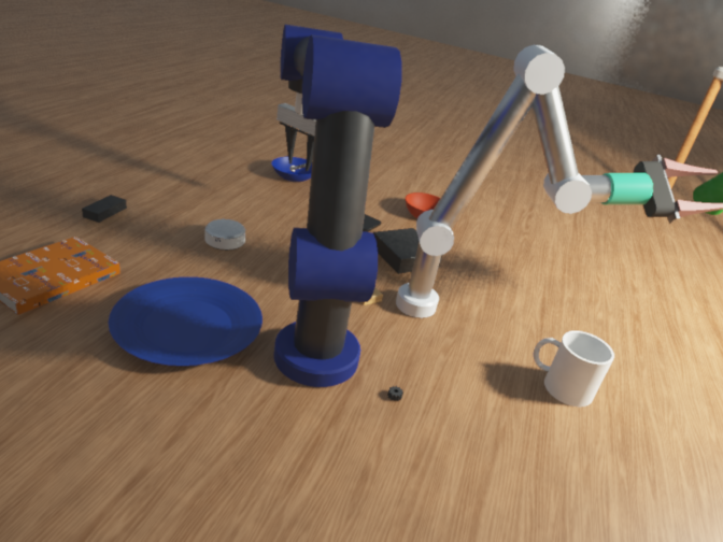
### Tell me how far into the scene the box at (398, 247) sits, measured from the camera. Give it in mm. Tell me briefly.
Estimated at 1269 millimeters.

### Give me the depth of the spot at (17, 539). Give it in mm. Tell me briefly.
Estimated at 629 millimeters.

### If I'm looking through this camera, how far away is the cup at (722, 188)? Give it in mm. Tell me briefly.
Somewhere near 1002 millimeters.

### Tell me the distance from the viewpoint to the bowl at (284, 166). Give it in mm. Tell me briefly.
Close to 1627 millimeters.

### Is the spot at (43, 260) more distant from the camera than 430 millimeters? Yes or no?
Yes.

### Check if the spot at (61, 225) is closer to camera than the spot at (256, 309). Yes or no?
No.

